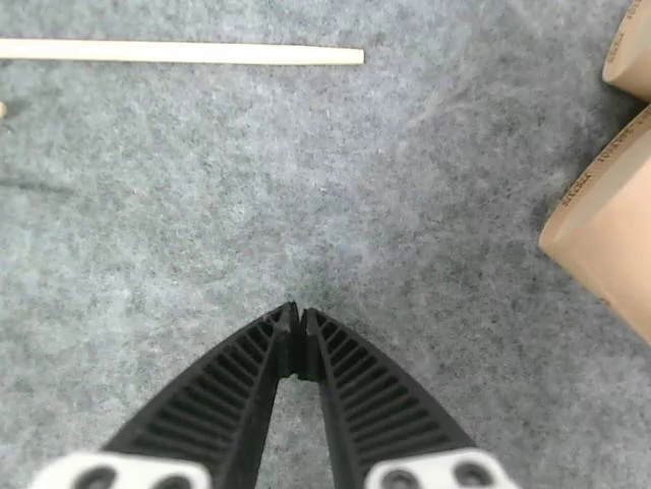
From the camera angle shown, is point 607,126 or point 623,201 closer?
point 623,201

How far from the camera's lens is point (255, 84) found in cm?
14.6

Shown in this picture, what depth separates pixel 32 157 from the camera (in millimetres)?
141

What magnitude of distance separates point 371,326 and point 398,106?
0.070 meters

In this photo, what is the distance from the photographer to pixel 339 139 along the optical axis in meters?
0.145

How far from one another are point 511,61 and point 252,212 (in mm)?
96

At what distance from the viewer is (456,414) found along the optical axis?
5.38 inches

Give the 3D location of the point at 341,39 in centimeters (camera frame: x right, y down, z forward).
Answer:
(0.2, -6.6, 14.9)

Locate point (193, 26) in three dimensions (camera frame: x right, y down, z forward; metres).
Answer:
(-0.045, -0.070, 0.147)

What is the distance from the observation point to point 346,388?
97mm

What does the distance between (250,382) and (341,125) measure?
84 mm

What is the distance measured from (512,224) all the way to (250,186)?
82 mm

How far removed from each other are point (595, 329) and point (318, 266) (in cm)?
8.7

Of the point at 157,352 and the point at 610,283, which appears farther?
the point at 157,352

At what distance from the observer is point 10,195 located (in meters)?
0.139

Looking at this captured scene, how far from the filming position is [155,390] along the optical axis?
134 mm

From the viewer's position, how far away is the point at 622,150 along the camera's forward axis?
5.04 inches

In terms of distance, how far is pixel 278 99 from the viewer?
14.6cm

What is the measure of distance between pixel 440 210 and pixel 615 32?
0.278 feet

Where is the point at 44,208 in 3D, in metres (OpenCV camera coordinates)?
(-0.088, -0.011, 0.139)
